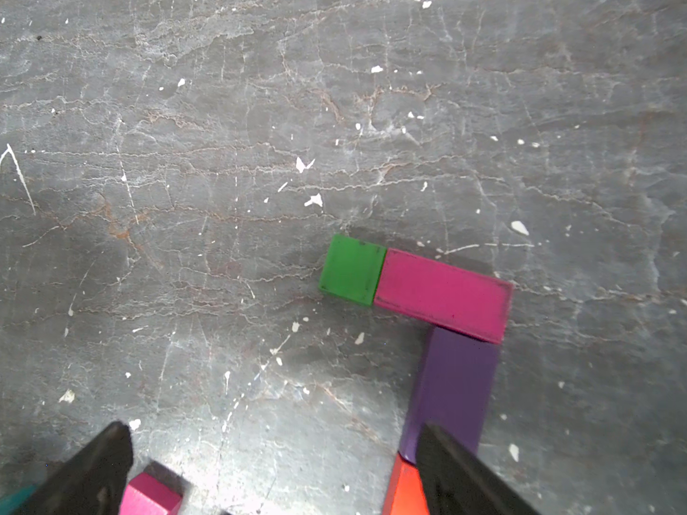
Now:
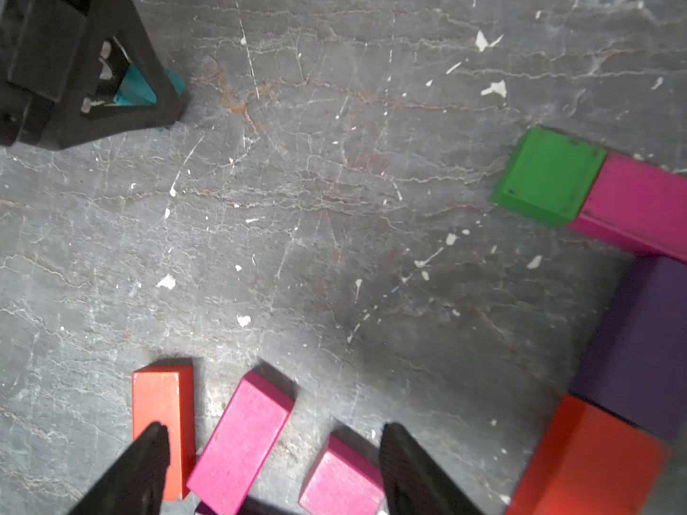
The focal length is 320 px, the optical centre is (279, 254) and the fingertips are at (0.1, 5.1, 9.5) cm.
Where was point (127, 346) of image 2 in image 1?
[33, 465]
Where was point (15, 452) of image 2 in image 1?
out of view
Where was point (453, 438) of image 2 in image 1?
[316, 510]
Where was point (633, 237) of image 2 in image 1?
[413, 314]
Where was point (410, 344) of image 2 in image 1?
[272, 425]
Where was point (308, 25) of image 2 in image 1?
[173, 162]
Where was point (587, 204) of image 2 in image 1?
[378, 291]
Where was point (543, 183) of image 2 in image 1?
[345, 278]
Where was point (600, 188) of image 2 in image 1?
[385, 278]
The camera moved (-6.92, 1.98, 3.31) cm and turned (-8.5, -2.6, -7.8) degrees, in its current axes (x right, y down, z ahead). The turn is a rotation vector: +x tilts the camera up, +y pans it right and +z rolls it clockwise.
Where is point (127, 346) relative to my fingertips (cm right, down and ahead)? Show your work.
Match in image 1: (33, 465)
Lens distortion: small
Corrected for the turn = (33, 465) rotated by (8.5, 2.6, 7.8) degrees = (51, 368)
Disparity in x = 51 - 127 = -76 px
Pixels from centre = 51 - 279 = -228 px
Depth = (focal length * move right - pixels from centre * move ahead) / disparity = (320 * (-6.92) - (-228) * 3.31) / (-76) = (-2214.4 - (-754.68)) / (-76) = -1459.72 / (-76) = 19.2 cm
Right of the camera: about -9.1 cm
Down from the camera: about 5.1 cm
From the fingertips = (right, down, depth) - fingertips = (-9.1, 5.1, 19.2) - (0.1, 5.1, 9.5) = (-9.2, 0.0, 9.7) cm
Would the fingertips close on that exact spot? no
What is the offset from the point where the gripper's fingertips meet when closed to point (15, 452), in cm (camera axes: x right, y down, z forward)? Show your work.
Match in image 1: out of view, so can't triangulate
Depth by eye: about 20.1 cm
Right of the camera: about -16.6 cm
Down from the camera: about 11.7 cm
From the fingertips = (right, down, depth) - fingertips = (-16.6, 11.7, 20.1) - (0.1, 5.1, 9.5) = (-16.7, 6.6, 10.6) cm
Would the fingertips close on that exact spot? no
